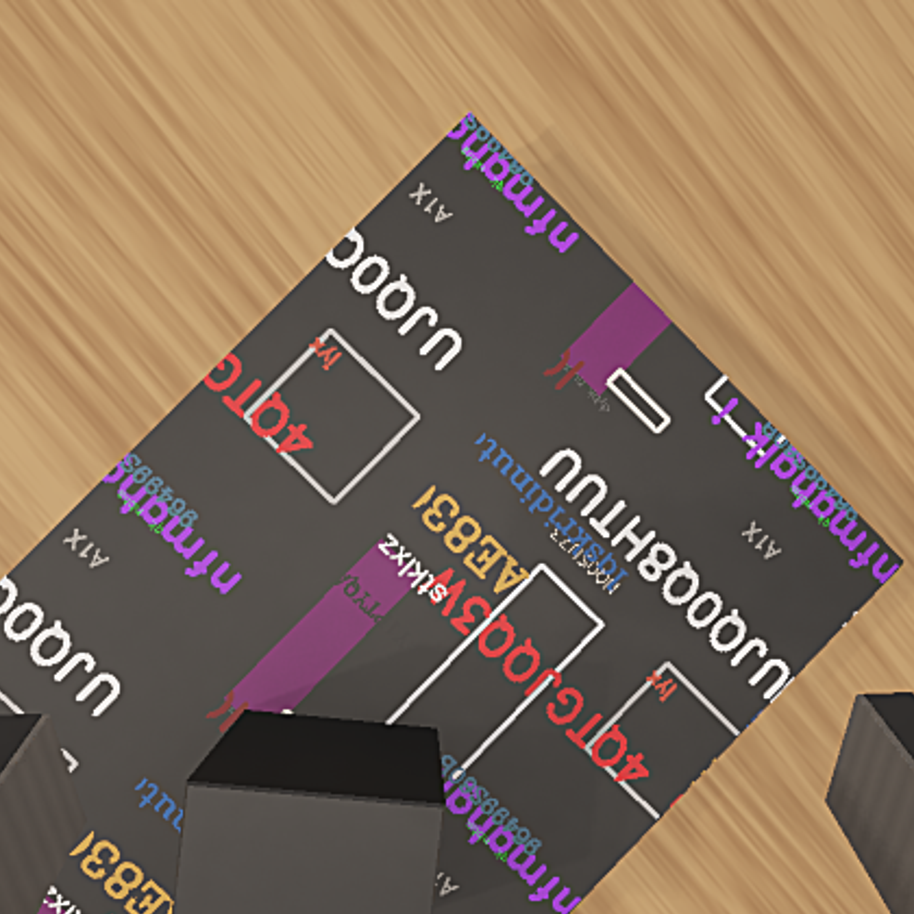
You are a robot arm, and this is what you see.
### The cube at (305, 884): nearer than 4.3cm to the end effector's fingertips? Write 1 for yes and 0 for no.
0

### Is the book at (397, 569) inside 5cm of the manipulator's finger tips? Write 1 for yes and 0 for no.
0

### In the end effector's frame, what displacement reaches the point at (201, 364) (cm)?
6.7cm left; 1.8cm up; 12.8cm forward

